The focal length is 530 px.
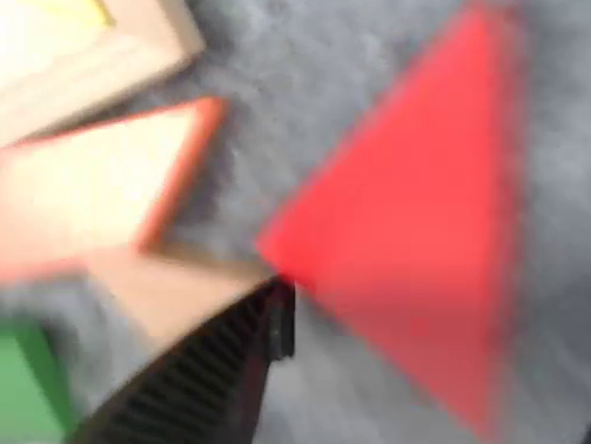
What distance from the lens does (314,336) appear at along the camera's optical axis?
0.403 feet

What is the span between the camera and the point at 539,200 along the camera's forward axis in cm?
9.3

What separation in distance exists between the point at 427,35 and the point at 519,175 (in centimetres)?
2.9

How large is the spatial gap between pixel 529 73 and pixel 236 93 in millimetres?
49

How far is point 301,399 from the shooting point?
5.37 inches

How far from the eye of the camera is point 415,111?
0.088 meters

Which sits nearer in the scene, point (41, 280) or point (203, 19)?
point (203, 19)

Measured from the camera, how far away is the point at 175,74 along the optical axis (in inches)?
3.75

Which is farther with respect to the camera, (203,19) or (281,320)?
(281,320)

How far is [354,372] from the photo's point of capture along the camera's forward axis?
12.7 centimetres

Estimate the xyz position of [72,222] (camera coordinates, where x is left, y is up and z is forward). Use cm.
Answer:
(4.4, 0.0, 10.7)

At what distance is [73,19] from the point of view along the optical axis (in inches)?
3.38

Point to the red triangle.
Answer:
(422, 240)

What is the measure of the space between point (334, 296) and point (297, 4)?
0.058 m

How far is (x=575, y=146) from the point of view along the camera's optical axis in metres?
0.087

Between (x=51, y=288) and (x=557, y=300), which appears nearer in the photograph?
(x=557, y=300)

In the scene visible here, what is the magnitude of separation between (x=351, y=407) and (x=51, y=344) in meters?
0.080

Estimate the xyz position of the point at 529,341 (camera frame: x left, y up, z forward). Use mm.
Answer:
(-48, -25, 110)
